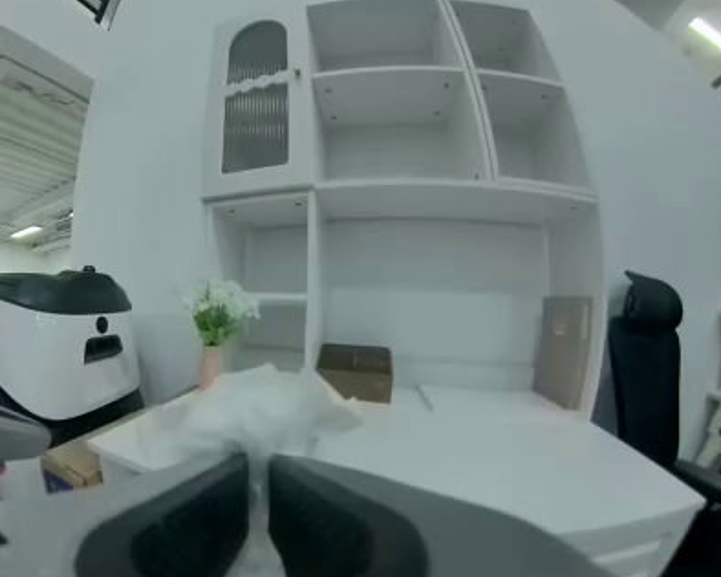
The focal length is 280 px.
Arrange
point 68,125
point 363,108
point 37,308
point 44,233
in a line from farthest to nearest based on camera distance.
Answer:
point 44,233
point 68,125
point 363,108
point 37,308

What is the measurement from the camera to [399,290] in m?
0.850

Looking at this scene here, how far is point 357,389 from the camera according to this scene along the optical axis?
65.3 centimetres

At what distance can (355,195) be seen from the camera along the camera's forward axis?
671mm

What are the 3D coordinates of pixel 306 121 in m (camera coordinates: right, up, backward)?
(-0.107, 0.401, -0.618)

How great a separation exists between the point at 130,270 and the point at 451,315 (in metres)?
1.184

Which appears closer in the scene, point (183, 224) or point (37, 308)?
point (37, 308)

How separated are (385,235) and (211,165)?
525 millimetres

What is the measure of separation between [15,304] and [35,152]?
2.563 metres

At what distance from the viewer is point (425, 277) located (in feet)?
2.786

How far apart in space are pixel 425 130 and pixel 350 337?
27.00 inches

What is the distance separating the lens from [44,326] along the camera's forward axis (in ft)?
1.212

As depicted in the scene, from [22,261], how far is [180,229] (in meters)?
5.271

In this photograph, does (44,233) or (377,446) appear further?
(44,233)

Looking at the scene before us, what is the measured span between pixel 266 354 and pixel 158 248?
59.3cm

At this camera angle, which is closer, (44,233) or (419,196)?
(419,196)

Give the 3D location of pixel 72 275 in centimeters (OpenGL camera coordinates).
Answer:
(-74.3, 6.2, -47.7)

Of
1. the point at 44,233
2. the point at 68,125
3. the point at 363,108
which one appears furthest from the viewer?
the point at 44,233

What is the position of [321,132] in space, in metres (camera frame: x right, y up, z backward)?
(-0.089, 0.437, -0.738)

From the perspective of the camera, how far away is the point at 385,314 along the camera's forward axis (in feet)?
2.782

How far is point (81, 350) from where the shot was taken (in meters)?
0.461

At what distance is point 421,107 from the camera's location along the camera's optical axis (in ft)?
2.565

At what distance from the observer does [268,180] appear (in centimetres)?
60.8
